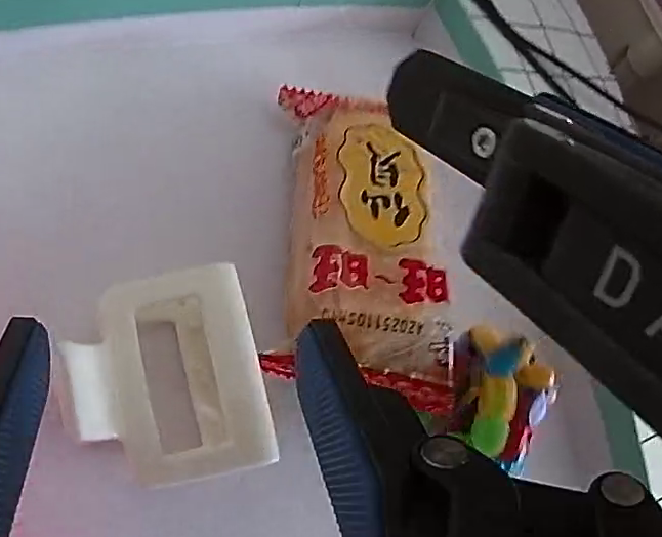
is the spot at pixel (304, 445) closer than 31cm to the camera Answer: Yep.
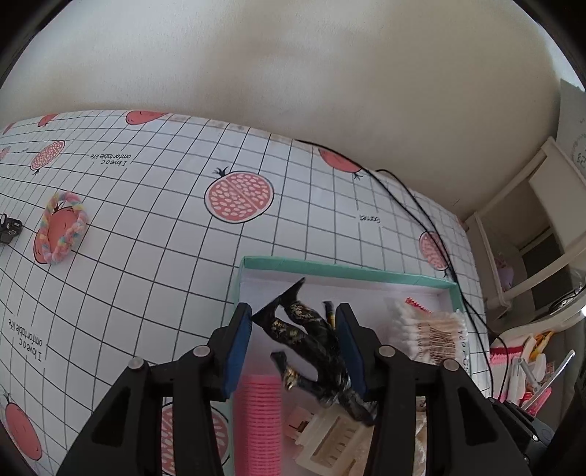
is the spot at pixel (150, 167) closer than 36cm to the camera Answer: Yep.
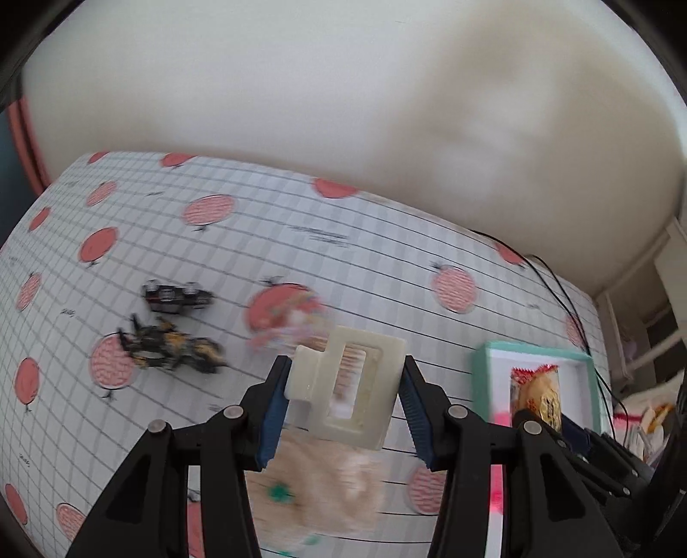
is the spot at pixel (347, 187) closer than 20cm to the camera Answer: Nope.
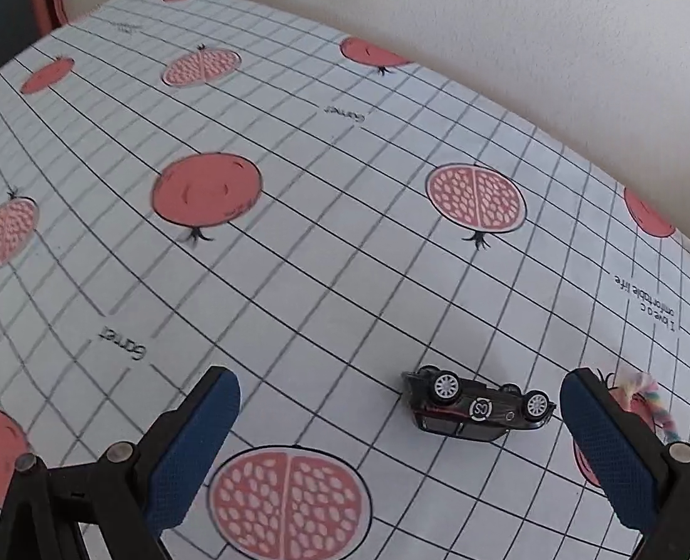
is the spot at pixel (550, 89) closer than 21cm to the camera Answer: Nope.
